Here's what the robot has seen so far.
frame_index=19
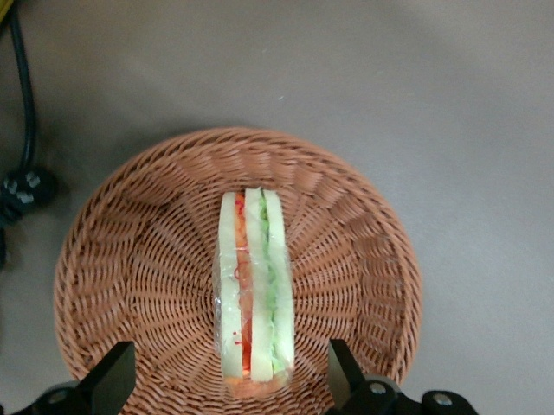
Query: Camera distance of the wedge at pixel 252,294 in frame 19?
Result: Roughly 22.2 cm.
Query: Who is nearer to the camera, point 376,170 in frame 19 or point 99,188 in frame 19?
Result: Point 99,188 in frame 19.
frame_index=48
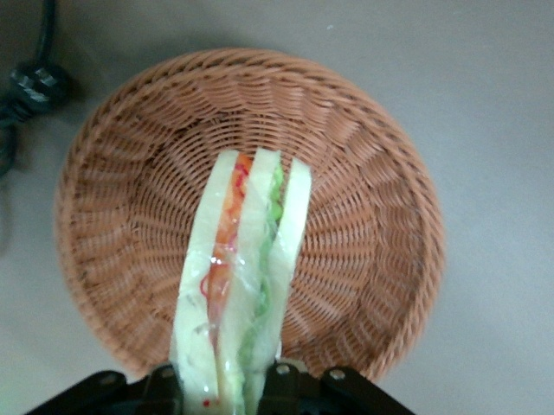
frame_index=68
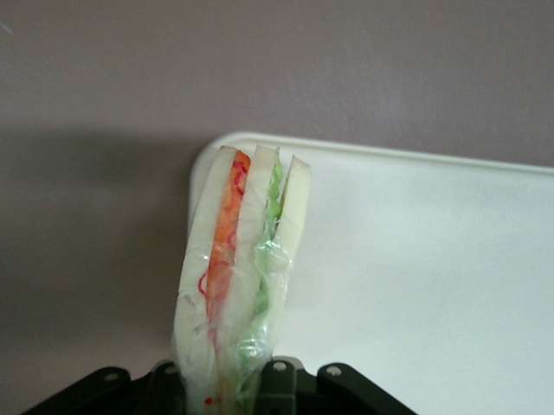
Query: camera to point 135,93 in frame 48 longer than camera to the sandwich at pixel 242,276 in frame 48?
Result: Yes.
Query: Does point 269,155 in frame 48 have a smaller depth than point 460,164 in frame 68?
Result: Yes.
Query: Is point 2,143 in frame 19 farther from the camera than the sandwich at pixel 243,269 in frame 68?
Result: Yes.
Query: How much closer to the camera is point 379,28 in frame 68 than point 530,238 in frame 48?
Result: 6.7 cm.
